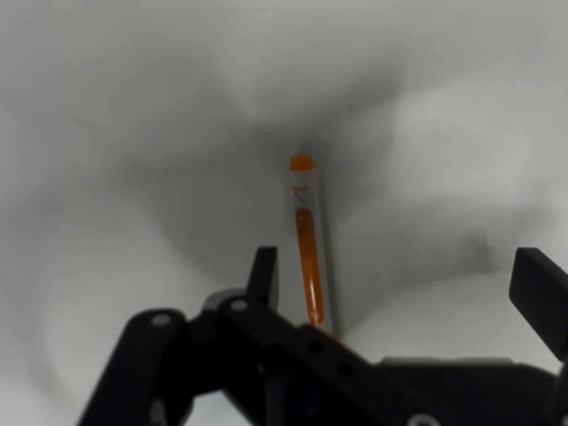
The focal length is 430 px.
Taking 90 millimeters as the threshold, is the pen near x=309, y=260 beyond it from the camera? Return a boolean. True
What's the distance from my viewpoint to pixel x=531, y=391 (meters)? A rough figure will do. Close to 0.08 meters.
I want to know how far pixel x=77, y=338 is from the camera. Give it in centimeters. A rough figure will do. Pixel x=77, y=338 sits about 20 centimeters away.
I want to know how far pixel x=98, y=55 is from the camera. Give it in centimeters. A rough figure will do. It's roughly 17 centimeters from the lens.
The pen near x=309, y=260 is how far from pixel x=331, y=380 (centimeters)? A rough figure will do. Close to 10 centimeters.
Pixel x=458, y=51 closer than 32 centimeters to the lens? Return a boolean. True
